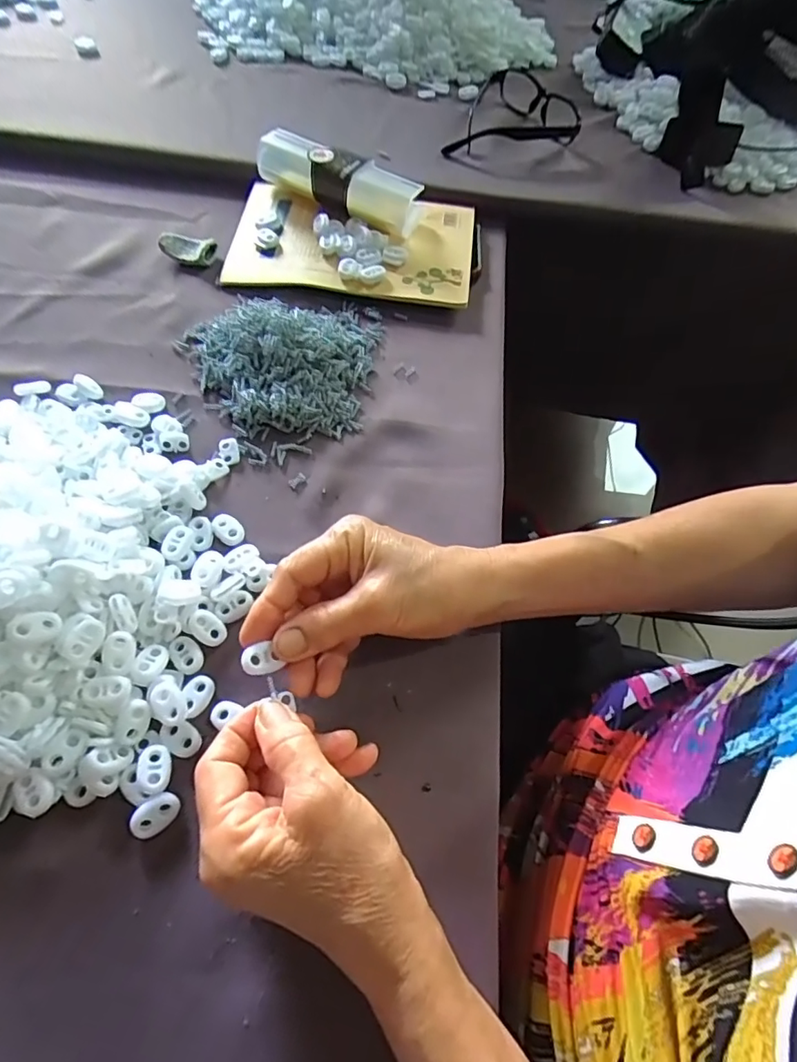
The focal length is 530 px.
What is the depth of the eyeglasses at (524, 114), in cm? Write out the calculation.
Edges: (443, 147), (581, 130)
Physical size ≈ 14.6 cm
Size in the image = sqrt((581 - 443)^2 + (147 - 130)^2) = 139 px
Distance from the camera = focal length * physical size / size in the image = 530 * 14.6 / 139 = 55.7 cm
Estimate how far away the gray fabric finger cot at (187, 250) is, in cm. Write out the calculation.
Edges: (157, 243), (216, 252)
Physical size ≈ 5.1 cm
Size in the image = sqrt((216 - 157)^2 + (252 - 243)^2) = 60 px
Distance from the camera = focal length * physical size / size in the image = 530 * 5.1 / 60 = 45.0 cm
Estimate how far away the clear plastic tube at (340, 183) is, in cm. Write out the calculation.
Edges: (257, 148), (412, 210)
Physical size ≈ 14.6 cm
Size in the image = sqrt((412 - 257)^2 + (210 - 148)^2) = 167 px
Distance from the camera = focal length * physical size / size in the image = 530 * 14.6 / 167 = 46.3 cm
